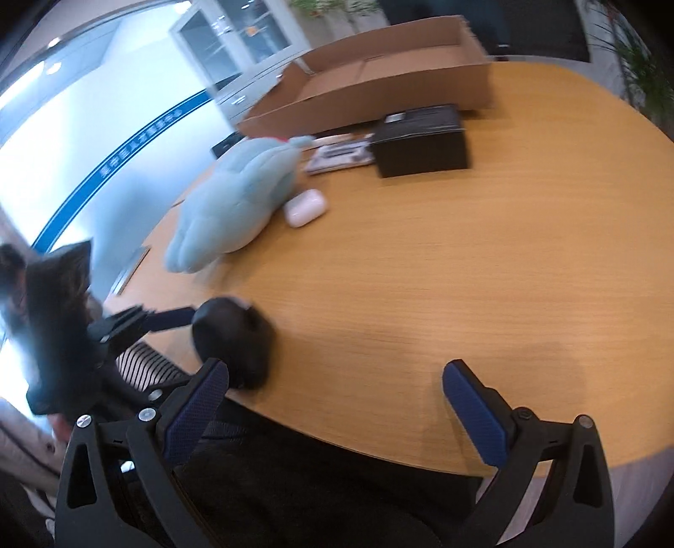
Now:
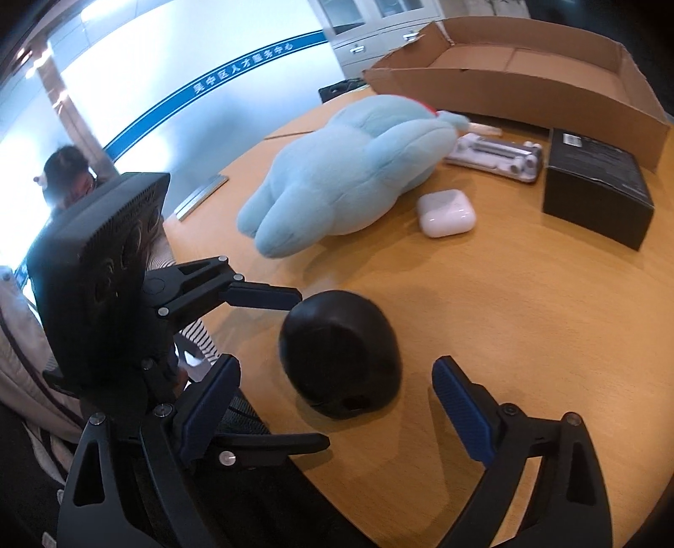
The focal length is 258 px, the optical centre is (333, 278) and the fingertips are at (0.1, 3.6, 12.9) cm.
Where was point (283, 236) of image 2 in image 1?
[194, 252]
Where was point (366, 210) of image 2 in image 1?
[246, 223]
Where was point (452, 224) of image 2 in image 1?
[308, 213]
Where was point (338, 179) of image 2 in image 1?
[222, 206]
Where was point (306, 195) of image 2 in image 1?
[203, 223]
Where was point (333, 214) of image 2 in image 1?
[224, 230]
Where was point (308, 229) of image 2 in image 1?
[209, 243]
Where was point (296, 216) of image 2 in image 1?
[200, 237]
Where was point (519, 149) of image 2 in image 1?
[360, 142]
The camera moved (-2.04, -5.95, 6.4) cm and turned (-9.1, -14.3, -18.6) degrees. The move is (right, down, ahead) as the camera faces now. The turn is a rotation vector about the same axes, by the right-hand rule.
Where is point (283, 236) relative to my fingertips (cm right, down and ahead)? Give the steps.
In image 1: (194, 252)
Lens distortion: too large to triangulate
Estimated depth ≈ 15.5 cm
Right of the camera = (x - centre x) * depth / focal length = (283 - 333) * 15.5 / 258 = -3.0 cm
Down from the camera = (y - centre y) * depth / focal length = (236 - 278) * 15.5 / 258 = -2.5 cm
From the fingertips = (right, down, depth) - fingertips = (-3.0, -2.5, 15.5) - (0.1, 3.6, 12.9) = (-3.1, -6.1, 2.6) cm
Between the fingers? no
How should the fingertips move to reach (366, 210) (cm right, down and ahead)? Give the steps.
In image 1: (246, 223)
Lens distortion: too large to triangulate
Estimated depth ≈ 16.7 cm
Right of the camera = (x - centre x) * depth / focal length = (366 - 333) * 16.7 / 258 = 2.1 cm
Down from the camera = (y - centre y) * depth / focal length = (210 - 278) * 16.7 / 258 = -4.4 cm
From the fingertips = (right, down, depth) - fingertips = (2.1, -4.4, 16.7) - (0.1, 3.6, 12.9) = (2.0, -8.0, 3.8) cm
Between the fingers? no
